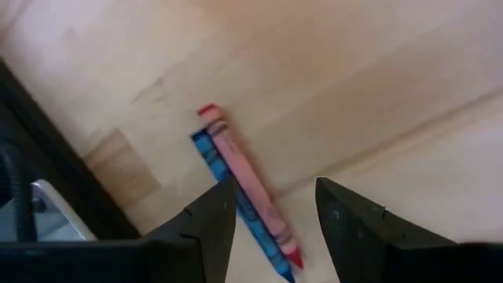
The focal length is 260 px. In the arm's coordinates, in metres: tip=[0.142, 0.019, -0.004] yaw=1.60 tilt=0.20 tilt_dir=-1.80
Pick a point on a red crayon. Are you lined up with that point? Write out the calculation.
Red crayon: pixel (250, 184)
Going straight down, the gripper lands at: (279, 178)
Offset right in the picture ≈ -0.013 m
Offset up in the picture ≈ -0.004 m
Picture right, in the arm's axes = (cos(yaw), sin(yaw)) = (cos(1.60), sin(1.60)) = (-0.029, 1.000)
Picture up, in the arm's axes = (-sin(yaw), cos(yaw)) = (-1.000, -0.029)
Move = offset right · picture right + offset up · picture up = -0.013 · (-0.029, 1.000) + (-0.004) · (-1.000, -0.029) = (0.004, -0.013) m
Target = tip + move = (0.142, 0.019) + (0.004, -0.013) = (0.146, 0.006) m
Distance to move = √(0.004² + (-0.013)²) = 0.014 m
Lined up (within 0.02 m)? 0.014 < 0.02, so yes
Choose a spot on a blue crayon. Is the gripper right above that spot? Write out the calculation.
Blue crayon: pixel (247, 211)
Going straight down, the gripper lands at: (279, 178)
Offset right in the picture ≈ -0.014 m
Offset up in the picture ≈ -0.016 m
Picture right, in the arm's axes = (cos(yaw), sin(yaw)) = (cos(1.60), sin(1.60)) = (-0.029, 1.000)
Picture up, in the arm's axes = (-sin(yaw), cos(yaw)) = (-1.000, -0.029)
Move = offset right · picture right + offset up · picture up = -0.014 · (-0.029, 1.000) + (-0.016) · (-1.000, -0.029) = (0.016, -0.014) m
Target = tip + move = (0.142, 0.019) + (0.016, -0.014) = (0.158, 0.005) m
Distance to move = √(0.016² + (-0.014)²) = 0.021 m
Lined up (within 0.02 m)? 0.021 ≥ 0.02, so no
